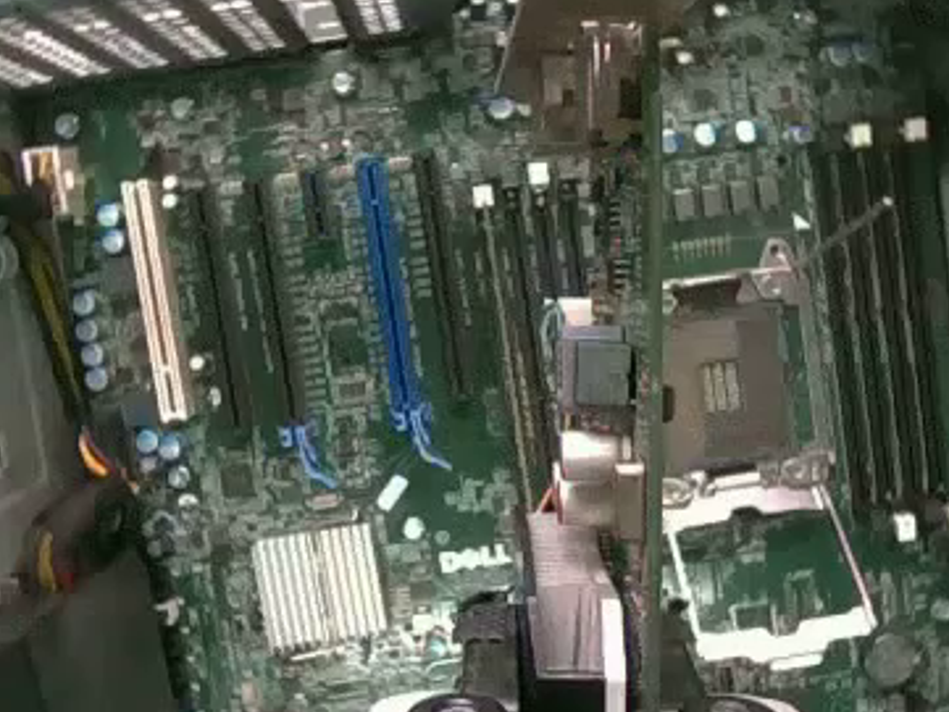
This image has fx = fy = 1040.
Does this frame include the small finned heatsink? Yes
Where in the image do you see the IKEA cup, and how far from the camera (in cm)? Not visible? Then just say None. None
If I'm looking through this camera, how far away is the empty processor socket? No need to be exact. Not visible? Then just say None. 39 cm
